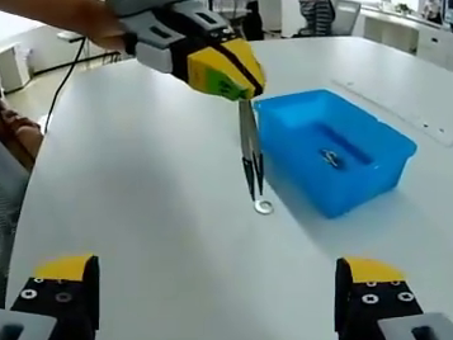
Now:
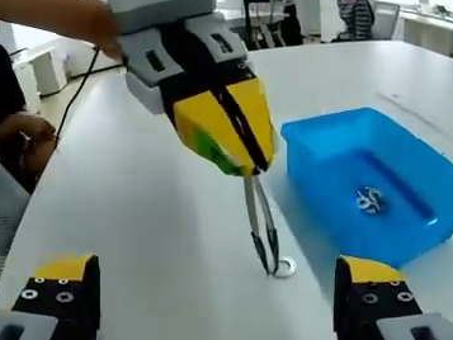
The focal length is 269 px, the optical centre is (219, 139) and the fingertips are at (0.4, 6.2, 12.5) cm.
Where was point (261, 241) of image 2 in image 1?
[250, 164]
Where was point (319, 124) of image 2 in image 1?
[284, 102]
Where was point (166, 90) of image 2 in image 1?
[176, 50]
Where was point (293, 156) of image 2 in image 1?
[265, 125]
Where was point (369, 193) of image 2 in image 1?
[327, 154]
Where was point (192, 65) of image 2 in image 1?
[190, 32]
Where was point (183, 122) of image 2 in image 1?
[195, 69]
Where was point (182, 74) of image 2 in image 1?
[185, 38]
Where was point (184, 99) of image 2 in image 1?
[194, 52]
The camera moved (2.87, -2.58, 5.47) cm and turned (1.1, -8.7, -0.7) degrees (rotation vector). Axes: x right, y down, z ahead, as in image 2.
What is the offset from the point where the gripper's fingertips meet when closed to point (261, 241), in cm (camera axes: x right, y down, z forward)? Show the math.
Match in image 1: (250, 164)
Lens distortion: too large to triangulate
Estimated depth ≈ 16.0 cm
Right of the camera ≈ 2.6 cm
Down from the camera ≈ 6.4 cm
Offset = (right, down, depth) - fingertips = (2.6, 6.4, 16.0) - (0.4, 6.2, 12.5) = (2.2, 0.2, 3.5) cm
Would the fingertips close on that exact spot? no
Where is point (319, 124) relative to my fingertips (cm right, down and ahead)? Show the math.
Match in image 1: (284, 102)
Lens distortion: too large to triangulate
Estimated depth ≈ 26.0 cm
Right of the camera ≈ 10.1 cm
Down from the camera ≈ -1.5 cm
Offset = (right, down, depth) - fingertips = (10.1, -1.5, 26.0) - (0.4, 6.2, 12.5) = (9.7, -7.7, 13.5) cm
Would the fingertips close on that exact spot? no
